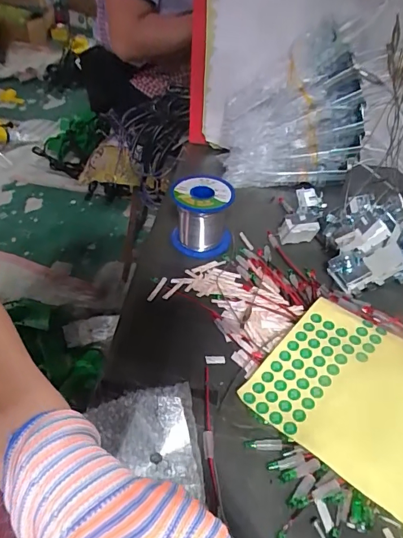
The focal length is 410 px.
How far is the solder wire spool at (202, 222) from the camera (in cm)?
44.8
